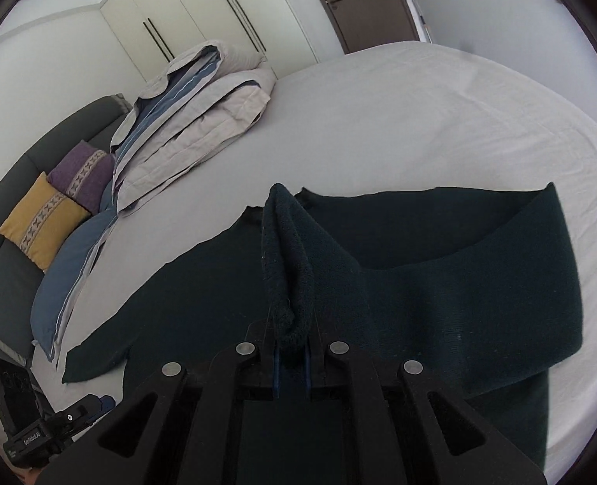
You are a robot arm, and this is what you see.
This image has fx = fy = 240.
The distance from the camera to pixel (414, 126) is 36.0 cm.
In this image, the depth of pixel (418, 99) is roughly 42.2 cm.
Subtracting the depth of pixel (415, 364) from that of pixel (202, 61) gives 41.7 cm.
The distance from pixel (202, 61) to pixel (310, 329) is 72.0 cm.
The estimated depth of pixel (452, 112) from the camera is 34.2 cm.
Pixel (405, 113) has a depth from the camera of 40.1 cm.
